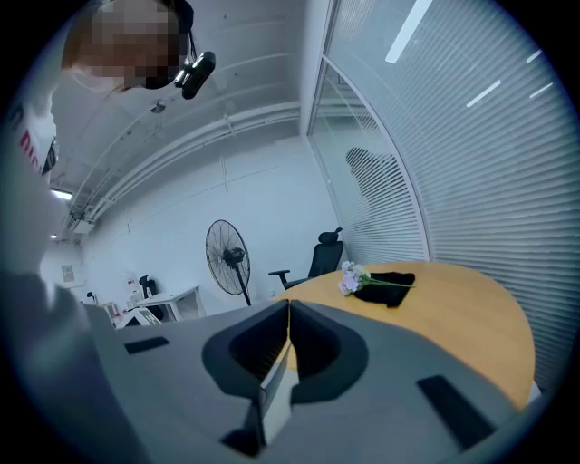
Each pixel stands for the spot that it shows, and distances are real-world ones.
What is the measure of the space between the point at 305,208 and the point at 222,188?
1.32 m

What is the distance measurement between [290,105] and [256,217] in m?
1.69

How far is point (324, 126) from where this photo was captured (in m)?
1.24

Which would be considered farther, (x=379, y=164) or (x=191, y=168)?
(x=191, y=168)

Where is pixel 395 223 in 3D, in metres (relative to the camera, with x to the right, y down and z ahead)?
(0.670, -0.051, 0.749)

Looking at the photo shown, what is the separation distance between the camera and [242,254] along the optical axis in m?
1.38

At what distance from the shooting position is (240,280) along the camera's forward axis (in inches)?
53.80

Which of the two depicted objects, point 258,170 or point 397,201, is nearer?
point 397,201

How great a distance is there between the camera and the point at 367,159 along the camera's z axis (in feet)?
2.73

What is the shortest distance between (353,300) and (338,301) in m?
0.07

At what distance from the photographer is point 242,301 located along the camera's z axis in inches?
71.16

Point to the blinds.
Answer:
(472,162)

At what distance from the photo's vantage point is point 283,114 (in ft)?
5.33

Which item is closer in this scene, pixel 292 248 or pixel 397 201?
pixel 397 201

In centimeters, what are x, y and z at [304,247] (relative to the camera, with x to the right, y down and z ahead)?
(18.4, 22.8, 184.7)

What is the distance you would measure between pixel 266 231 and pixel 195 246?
46.13 inches

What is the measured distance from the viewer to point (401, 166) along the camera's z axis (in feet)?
1.86

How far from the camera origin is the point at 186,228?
185.6 centimetres
